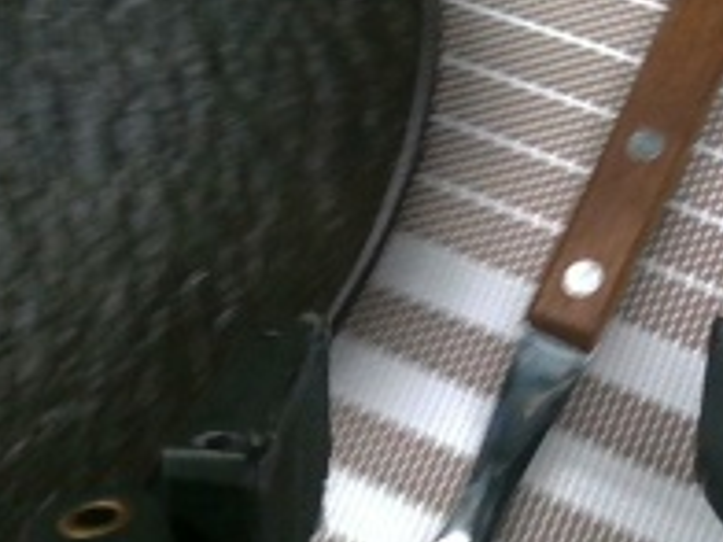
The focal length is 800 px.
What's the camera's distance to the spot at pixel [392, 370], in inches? Approximately 6.0 in.
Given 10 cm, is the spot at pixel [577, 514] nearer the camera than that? No.
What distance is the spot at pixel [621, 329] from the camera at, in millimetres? Approximately 145 mm.
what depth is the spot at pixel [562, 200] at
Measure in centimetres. Approximately 15.4 cm.
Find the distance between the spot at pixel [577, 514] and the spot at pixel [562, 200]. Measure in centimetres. Approximately 5.9 cm.
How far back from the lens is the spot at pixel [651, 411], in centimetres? Approximately 13.9 cm.
